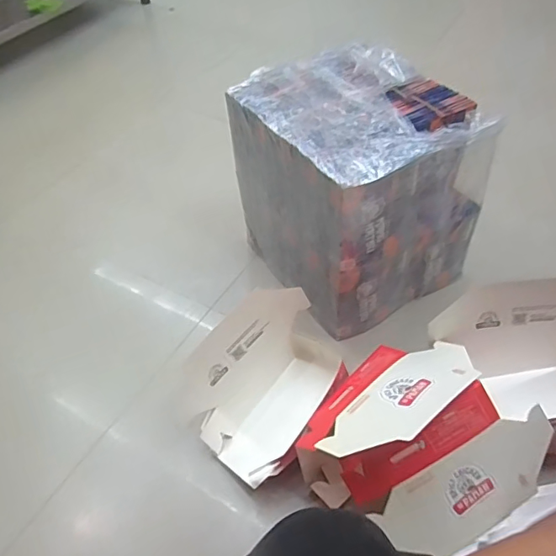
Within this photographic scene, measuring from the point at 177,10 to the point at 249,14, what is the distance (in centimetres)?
31.8

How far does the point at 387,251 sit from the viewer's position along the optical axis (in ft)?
2.814

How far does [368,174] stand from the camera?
2.403 feet

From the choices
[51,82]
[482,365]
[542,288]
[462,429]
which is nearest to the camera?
[462,429]

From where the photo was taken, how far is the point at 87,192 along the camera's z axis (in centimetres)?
170.1

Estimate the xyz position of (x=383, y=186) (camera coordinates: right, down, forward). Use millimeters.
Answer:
(155, -135, 750)

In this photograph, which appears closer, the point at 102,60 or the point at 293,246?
the point at 293,246

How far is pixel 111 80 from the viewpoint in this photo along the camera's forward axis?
208.5 cm

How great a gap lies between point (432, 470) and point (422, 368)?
0.142 m

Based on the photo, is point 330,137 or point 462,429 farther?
point 330,137

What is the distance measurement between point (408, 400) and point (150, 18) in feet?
7.144

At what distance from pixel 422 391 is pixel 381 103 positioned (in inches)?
18.64

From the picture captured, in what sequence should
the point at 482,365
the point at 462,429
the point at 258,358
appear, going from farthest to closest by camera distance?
1. the point at 258,358
2. the point at 482,365
3. the point at 462,429

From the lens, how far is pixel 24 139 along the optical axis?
1.812m

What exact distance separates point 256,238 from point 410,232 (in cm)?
36.1

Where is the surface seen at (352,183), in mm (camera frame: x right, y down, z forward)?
(106, -134, 725)

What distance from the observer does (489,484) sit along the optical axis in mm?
699

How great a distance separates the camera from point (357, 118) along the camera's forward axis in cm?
83.2

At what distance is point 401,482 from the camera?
0.695 metres

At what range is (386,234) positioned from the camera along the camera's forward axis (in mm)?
825

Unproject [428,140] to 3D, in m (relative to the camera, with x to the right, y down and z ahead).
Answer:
(0.229, -0.209, 0.776)

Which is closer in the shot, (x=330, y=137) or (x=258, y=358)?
(x=330, y=137)

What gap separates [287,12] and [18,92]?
1.175 m
